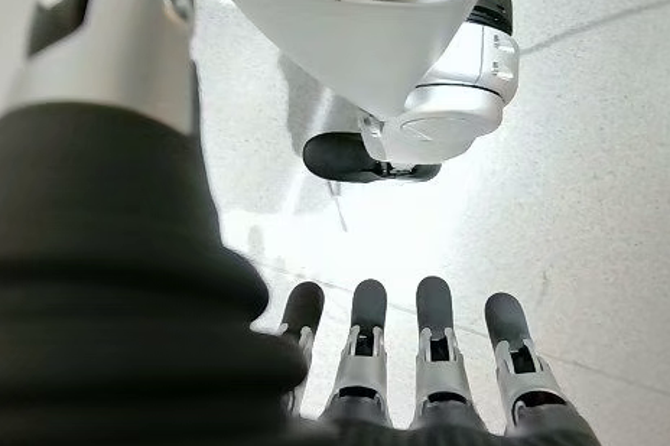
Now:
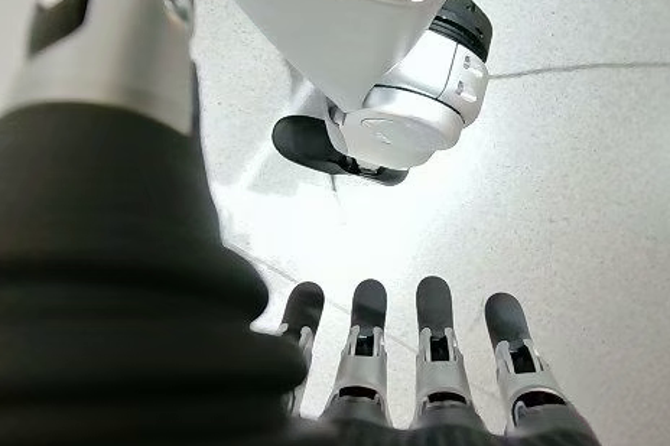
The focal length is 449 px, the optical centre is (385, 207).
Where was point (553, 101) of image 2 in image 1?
[572, 58]
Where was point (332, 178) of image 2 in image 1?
[366, 186]
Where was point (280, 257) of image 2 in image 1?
[338, 273]
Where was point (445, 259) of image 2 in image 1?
[497, 240]
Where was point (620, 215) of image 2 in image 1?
[666, 156]
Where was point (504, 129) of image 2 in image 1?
[528, 97]
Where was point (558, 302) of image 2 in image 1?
[621, 257]
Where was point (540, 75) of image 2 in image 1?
[553, 35]
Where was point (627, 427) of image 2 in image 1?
out of view
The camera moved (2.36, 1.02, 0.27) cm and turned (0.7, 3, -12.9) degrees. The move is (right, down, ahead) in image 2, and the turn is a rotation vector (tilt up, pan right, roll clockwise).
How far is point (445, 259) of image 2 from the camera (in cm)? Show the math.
Match in image 1: (497, 240)
Lens distortion: small
With the camera's turn undone = (497, 240) rotated by (-0.7, -3, 12.9) degrees = (462, 266)
Parallax in x = 462 - 445 = 17 px
Pixels from centre = 462 - 385 = 77 px
Depth = (focal length · move right - pixels from centre · move ahead) / parallax = (449 · 2.36 - 77 · 0.27) / 17 = (1059.64 - 20.79) / 17 = 1038.85 / 17 = 61.1 cm
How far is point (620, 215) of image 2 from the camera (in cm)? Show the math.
Match in image 1: (666, 156)
Lens distortion: too large to triangulate
Estimated depth ≈ 66.3 cm
